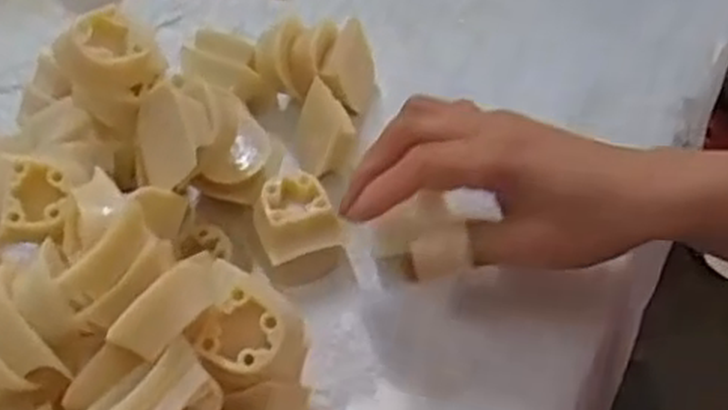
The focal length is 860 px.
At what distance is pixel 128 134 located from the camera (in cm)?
41.4

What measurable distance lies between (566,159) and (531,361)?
0.101 metres

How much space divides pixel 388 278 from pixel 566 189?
0.107 m

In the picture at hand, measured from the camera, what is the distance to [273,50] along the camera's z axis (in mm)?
442

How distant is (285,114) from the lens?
47.9 centimetres

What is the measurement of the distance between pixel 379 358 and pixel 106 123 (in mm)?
172

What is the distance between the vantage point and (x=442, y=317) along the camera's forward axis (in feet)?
1.305

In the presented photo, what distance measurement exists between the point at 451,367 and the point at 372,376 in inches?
1.44

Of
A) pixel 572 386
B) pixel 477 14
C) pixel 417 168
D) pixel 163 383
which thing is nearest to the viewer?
pixel 163 383

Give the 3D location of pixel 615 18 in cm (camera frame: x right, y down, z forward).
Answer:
(15.5, -11.5, 52.5)

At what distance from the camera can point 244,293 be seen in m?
0.327

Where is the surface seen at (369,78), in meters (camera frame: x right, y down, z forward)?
(0.003, -0.071, 0.481)

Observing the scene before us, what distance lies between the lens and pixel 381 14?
1.711ft

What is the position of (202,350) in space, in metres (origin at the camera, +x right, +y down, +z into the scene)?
(-0.061, 0.055, 0.324)

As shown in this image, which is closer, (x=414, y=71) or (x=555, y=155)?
(x=555, y=155)

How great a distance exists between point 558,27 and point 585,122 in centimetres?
8.4

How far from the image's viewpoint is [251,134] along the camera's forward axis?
0.424 m

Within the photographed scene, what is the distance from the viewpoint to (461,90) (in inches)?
19.04

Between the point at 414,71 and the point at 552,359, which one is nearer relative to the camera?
the point at 552,359

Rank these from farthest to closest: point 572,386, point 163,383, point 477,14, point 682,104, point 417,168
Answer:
point 477,14
point 682,104
point 572,386
point 417,168
point 163,383

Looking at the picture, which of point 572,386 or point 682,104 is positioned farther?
point 682,104

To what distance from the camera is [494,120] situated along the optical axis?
36.2cm

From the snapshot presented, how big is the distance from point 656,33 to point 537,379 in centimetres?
24.7
